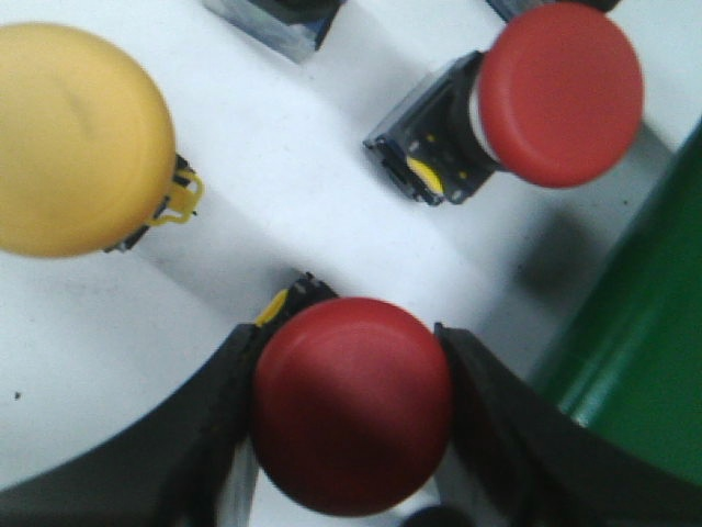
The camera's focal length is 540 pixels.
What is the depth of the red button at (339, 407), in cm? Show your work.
Actual span ~ 3.8 cm
Edge pixels: (251, 407), (452, 407)
Span in pixels = 452 - 251 = 201 px
Depth = focal length * actual span / span in pixels = 540 * 3.8 / 201 = 10.2 cm
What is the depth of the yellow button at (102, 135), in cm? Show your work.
Actual span ~ 3.5 cm
Edge pixels: (102, 38), (102, 250)
Span in pixels = 250 - 38 = 212 px
Depth = focal length * actual span / span in pixels = 540 * 3.5 / 212 = 8.9 cm
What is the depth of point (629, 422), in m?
0.126
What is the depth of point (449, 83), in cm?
14.6
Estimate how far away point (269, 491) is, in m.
0.176
